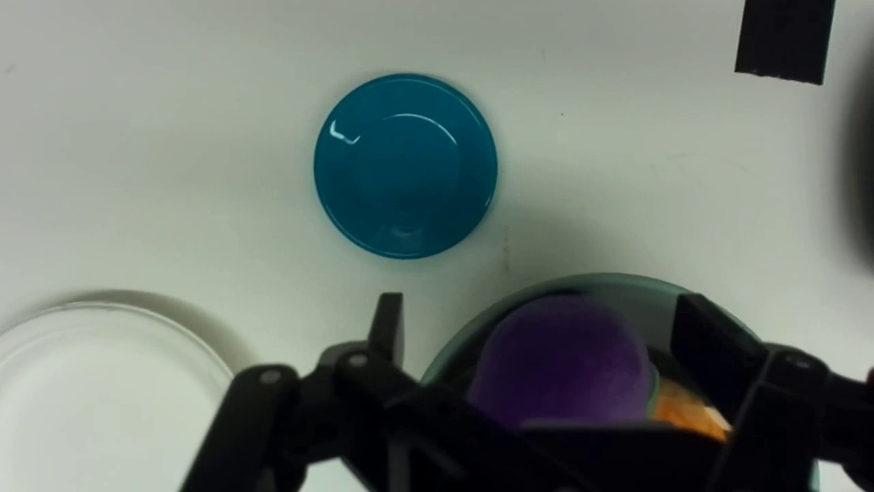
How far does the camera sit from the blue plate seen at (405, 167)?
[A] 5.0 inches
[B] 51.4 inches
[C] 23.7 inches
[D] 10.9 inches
D
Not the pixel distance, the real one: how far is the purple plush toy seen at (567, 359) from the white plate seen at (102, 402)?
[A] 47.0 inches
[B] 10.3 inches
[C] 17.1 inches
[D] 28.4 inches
B
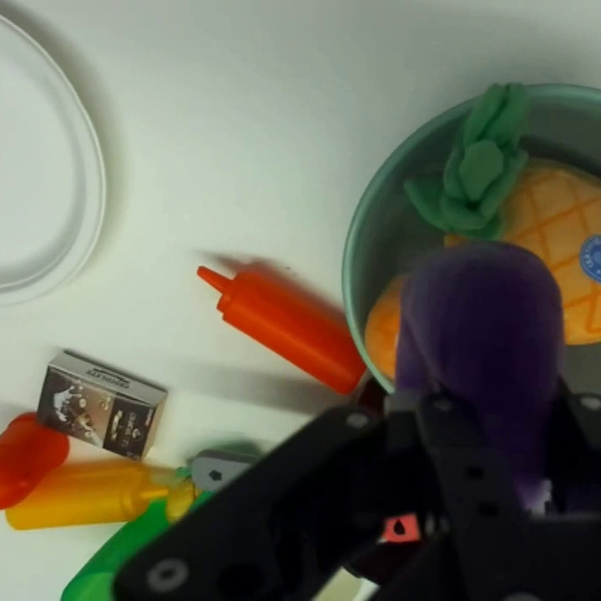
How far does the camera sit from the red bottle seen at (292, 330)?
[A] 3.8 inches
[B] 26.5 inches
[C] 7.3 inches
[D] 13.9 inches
D
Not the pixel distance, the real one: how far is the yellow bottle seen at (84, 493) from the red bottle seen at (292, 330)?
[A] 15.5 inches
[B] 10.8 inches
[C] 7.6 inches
C
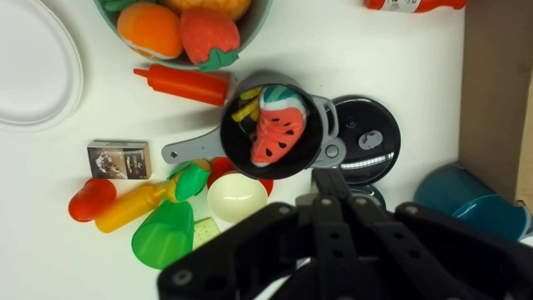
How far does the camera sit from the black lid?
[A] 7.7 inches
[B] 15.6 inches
B
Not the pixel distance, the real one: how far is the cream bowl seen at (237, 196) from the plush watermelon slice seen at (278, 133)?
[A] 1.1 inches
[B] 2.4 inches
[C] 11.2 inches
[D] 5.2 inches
D
